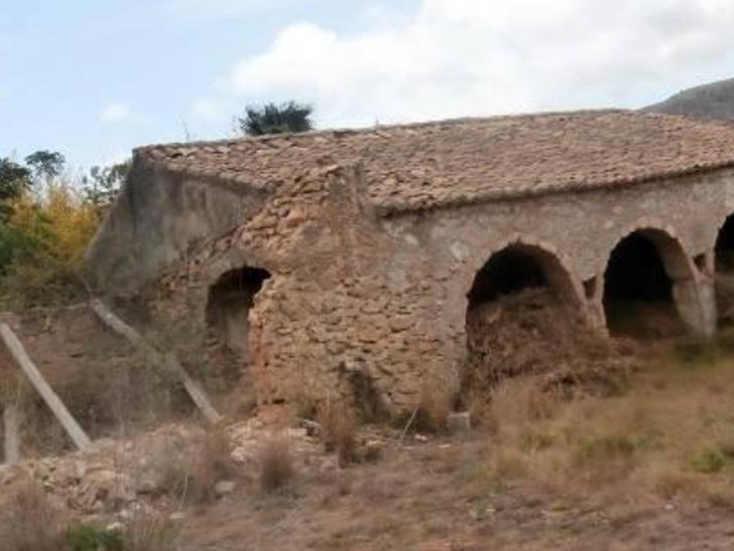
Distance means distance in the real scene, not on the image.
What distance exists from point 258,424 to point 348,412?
0.93 metres

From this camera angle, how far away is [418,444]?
13074mm

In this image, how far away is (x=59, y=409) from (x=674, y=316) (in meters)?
8.46

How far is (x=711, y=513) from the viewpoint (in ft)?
30.0

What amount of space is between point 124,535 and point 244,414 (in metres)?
5.16

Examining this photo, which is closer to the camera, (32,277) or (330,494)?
(330,494)

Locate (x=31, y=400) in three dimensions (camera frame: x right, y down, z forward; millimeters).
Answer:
(-3554, 1325, 14570)

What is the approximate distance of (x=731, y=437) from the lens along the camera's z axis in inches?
448

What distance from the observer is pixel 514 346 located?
15.3m

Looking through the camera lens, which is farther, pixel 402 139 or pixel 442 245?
pixel 402 139

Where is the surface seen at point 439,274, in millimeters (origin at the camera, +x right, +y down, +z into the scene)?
(757, -5, 14346)

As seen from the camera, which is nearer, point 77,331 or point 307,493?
point 307,493

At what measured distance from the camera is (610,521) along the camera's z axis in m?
9.12

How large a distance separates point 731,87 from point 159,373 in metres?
48.9

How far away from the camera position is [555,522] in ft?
30.4

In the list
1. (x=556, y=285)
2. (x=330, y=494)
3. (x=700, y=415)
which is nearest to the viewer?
(x=330, y=494)

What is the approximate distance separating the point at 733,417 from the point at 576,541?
491cm

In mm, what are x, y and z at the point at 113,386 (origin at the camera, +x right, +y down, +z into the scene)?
(-2758, 1210, 14977)

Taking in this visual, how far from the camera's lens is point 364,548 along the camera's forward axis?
29.5 feet

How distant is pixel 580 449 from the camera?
11.1m

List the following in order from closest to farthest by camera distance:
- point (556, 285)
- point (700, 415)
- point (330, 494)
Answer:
1. point (330, 494)
2. point (700, 415)
3. point (556, 285)

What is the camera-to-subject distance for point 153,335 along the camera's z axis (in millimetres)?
15318

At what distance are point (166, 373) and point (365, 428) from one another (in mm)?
2504
